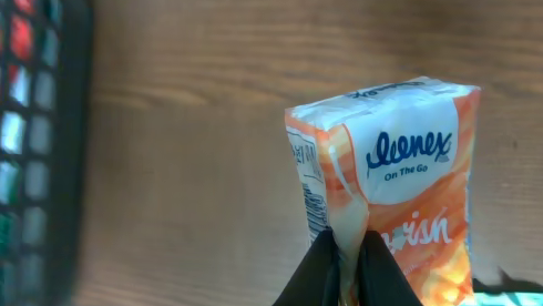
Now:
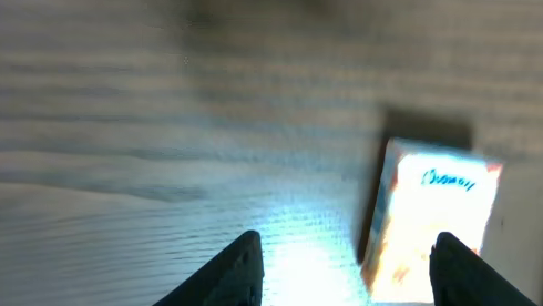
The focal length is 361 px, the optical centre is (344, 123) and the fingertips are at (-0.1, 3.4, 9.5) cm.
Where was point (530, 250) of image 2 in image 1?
[542, 173]
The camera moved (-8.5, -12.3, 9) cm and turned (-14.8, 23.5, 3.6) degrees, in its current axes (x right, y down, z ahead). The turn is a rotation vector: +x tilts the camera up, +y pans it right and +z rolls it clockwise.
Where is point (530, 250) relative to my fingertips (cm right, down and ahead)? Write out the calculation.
Same point in image 1: (542, 173)
Lens distortion: small
Corrected for the turn = (542, 173) rotated by (14.8, -23.5, -3.6) degrees = (376, 71)
Shift in y = 71 - 250 = -179 px
Pixels from centre = 71 - 123 = -52 px
Depth = (focal length * move down - pixels from centre * move ahead) / shift = (361 * (-12.3) - (-52) * 9) / (-179) = (-4440.3 - (-468)) / (-179) = -3972.3 / (-179) = 22.2 cm
Right of the camera = (x - centre x) * depth / focal length = (530 - 344) * 22.2 / 361 = 11.4 cm
Down from the camera = (y - centre y) * depth / focal length = (250 - 123) * 22.2 / 361 = 7.8 cm
From the fingertips = (right, down, depth) - fingertips = (11.4, 7.8, 22.2) - (-0.1, 3.4, 9.5) = (11.5, 4.4, 12.7) cm
Would closing now pinch that exact spot? no
